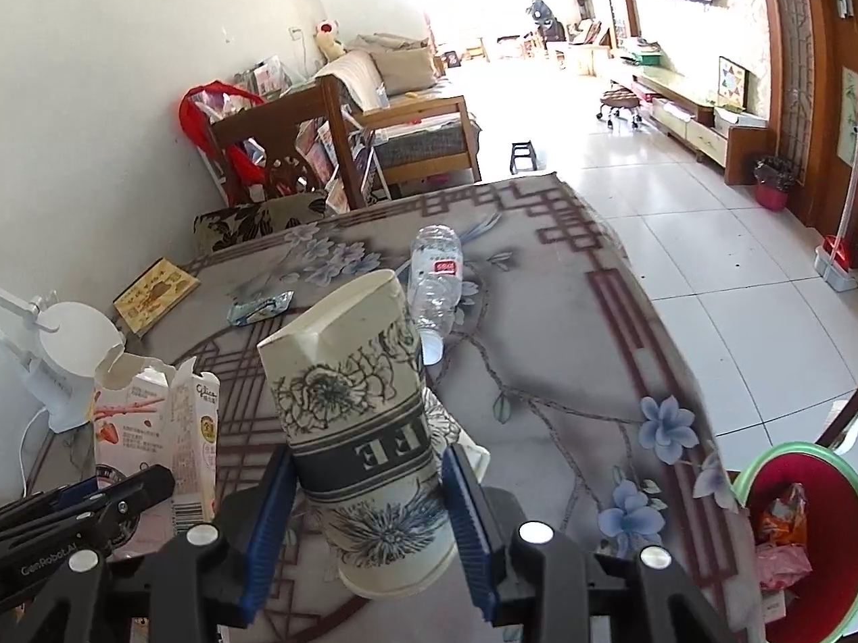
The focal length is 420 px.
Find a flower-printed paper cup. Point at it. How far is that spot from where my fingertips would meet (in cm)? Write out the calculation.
Where the fingertips would meet: at (372, 465), depth ≈ 12.9 cm
Flower-printed paper cup: at (344, 367), depth ≈ 10.3 cm
Ahead = object depth − fingertip depth = 10.3 − 12.9 = -2.6 cm
Right of the fingertips ≈ -0.7 cm
Down from the fingertips ≈ -3.2 cm
Distance = √(ahead² + right² + down²) = √((-2.6)² + (-0.7)² + (-3.2)²) = 4.2 cm
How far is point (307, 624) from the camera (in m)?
0.266
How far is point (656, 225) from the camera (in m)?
1.541
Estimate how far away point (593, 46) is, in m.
2.924
